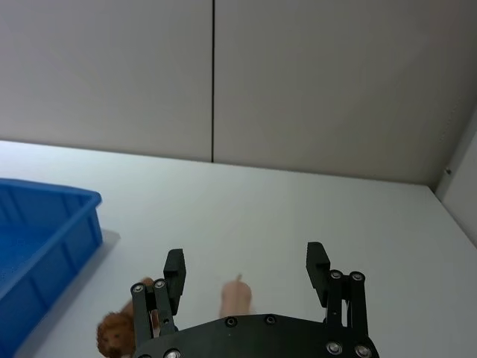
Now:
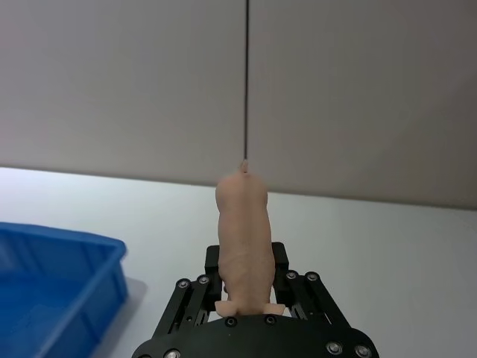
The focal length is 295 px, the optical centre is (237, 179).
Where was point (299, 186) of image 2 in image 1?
[260, 161]
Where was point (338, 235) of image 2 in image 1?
[289, 200]
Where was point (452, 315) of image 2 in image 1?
[370, 259]
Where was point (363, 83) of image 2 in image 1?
[313, 70]
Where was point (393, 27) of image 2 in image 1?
[337, 22]
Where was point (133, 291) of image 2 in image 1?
[107, 240]
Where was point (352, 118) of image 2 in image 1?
[304, 100]
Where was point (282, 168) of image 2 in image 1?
[245, 144]
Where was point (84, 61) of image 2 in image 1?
[64, 38]
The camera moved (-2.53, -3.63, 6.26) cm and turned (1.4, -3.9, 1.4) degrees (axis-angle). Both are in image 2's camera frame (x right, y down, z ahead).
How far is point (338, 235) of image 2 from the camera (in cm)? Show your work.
Same point in image 1: (289, 200)
Lens distortion: small
With the camera's turn undone = (289, 200) rotated by (-1.4, 3.9, -1.4) degrees = (311, 206)
Disparity in y = 206 - 235 = -29 px
Pixels from centre = 206 - 179 = 27 px
Depth = (focal length * move down - pixels from centre * move ahead) / disparity = (295 * (-3.63) - 27 * 6.26) / (-29) = (-1070.85 - 169.02) / (-29) = -1239.87 / (-29) = 42.8 cm
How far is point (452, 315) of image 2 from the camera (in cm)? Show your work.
Same point in image 1: (370, 259)
Lens distortion: small
With the camera's turn undone = (370, 259) rotated by (-1.4, 3.9, -1.4) degrees = (398, 266)
Disparity in x = 398 - 452 = -54 px
Pixels from centre = 398 - 237 = 161 px
Depth = (focal length * move right - pixels from centre * move ahead) / disparity = (295 * (-2.53) - 161 * 6.26) / (-54) = (-746.35 - 1007.86) / (-54) = -1754.21 / (-54) = 32.5 cm
